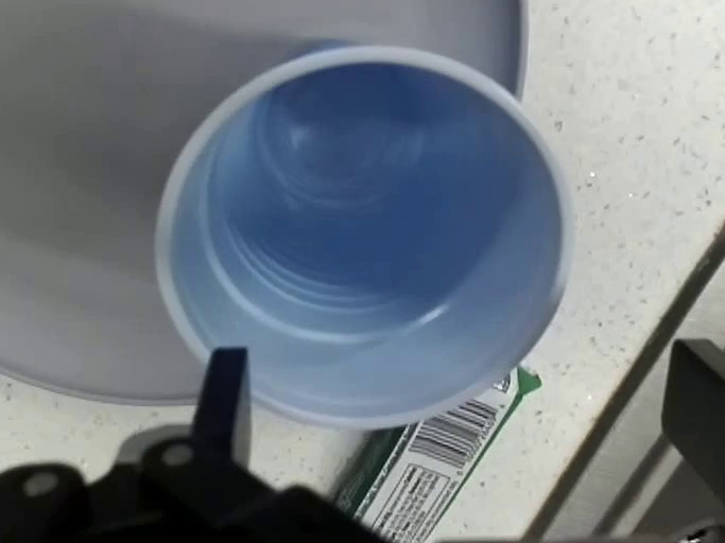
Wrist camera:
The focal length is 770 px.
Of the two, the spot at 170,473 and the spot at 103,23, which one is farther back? spot at 103,23
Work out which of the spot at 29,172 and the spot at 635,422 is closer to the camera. spot at 29,172
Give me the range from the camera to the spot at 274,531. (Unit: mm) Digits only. 88
